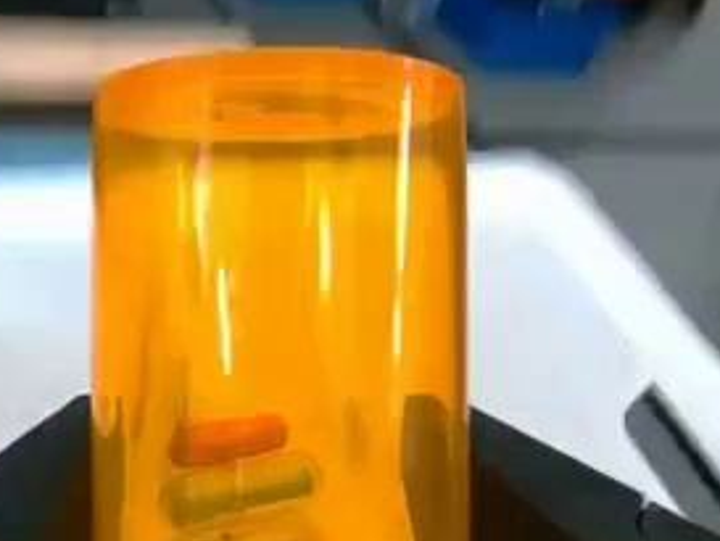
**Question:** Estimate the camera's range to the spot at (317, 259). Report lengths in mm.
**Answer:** 77 mm

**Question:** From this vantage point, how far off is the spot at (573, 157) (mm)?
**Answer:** 2239 mm

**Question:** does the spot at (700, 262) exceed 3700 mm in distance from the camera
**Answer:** No

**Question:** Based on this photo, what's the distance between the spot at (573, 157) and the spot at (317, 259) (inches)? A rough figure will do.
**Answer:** 88 in

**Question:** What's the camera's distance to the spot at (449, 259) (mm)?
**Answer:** 86 mm

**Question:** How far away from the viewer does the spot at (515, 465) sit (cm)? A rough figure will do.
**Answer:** 9 cm

